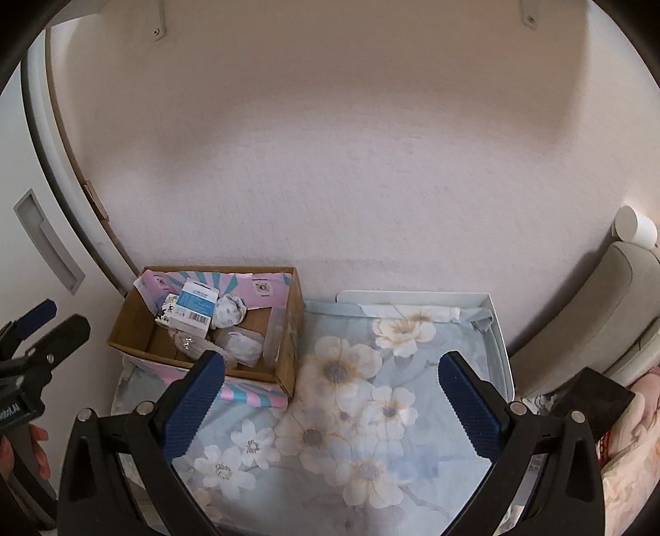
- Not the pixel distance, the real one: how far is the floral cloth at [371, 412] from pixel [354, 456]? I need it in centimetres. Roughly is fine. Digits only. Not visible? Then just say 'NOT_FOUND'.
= 7
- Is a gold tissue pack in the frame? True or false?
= false
